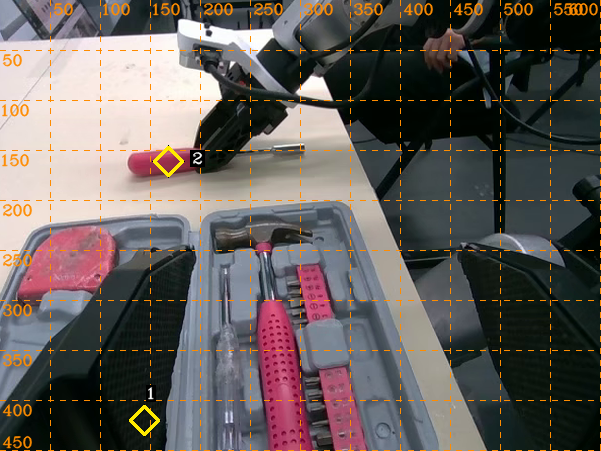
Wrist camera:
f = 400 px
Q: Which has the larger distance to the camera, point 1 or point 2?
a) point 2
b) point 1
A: a
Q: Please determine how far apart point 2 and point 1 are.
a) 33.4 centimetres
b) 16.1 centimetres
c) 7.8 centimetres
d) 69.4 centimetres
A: a
